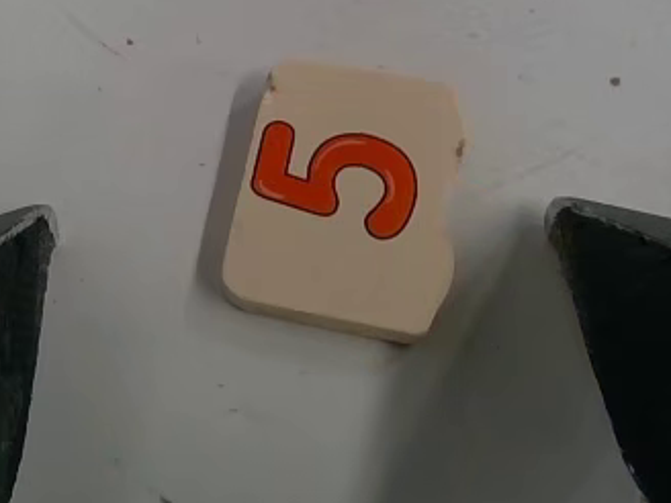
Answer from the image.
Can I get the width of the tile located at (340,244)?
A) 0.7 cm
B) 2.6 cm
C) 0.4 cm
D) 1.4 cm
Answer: B
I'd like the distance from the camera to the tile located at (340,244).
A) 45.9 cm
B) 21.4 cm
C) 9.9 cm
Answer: C
